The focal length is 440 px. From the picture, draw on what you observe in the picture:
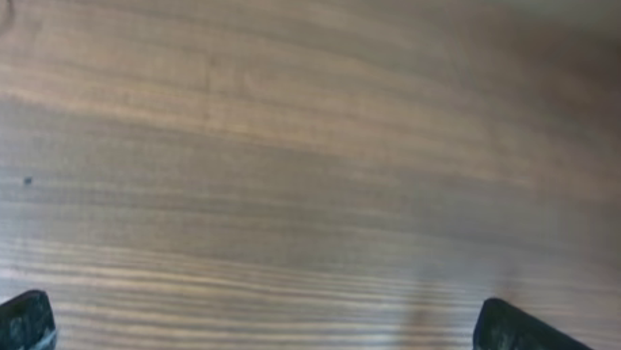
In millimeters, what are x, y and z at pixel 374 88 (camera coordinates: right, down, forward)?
(76, -104, 534)

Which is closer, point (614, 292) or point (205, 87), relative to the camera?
point (205, 87)

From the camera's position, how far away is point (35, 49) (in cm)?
36.9

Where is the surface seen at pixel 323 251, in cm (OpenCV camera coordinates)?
(1.0, 6.7, 38.9)

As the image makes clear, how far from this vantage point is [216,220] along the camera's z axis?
36.1cm

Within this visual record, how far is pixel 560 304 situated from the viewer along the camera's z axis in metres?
0.476

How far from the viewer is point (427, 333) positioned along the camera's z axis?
1.288 feet

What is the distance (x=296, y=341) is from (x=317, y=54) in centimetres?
32.7

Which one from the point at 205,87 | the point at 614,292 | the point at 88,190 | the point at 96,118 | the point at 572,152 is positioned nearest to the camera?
the point at 88,190

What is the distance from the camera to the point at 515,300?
1.488 ft

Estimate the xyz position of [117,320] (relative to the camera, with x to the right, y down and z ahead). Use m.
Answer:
(-0.133, 0.100, 0.293)

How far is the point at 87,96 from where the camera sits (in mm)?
368

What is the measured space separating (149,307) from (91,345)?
44 millimetres

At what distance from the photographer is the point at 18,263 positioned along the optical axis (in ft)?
0.930

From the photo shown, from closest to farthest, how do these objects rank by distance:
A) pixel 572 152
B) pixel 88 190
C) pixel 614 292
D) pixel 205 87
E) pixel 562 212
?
pixel 88 190, pixel 205 87, pixel 614 292, pixel 562 212, pixel 572 152

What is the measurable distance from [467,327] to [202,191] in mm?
266

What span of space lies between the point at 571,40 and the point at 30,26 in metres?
0.872

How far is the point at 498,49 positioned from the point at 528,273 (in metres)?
0.381

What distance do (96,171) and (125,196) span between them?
3.1cm

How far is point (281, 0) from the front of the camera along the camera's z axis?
21.62 inches

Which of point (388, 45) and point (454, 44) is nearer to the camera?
point (388, 45)

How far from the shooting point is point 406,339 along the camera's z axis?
0.380 m

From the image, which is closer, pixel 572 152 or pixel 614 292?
pixel 614 292
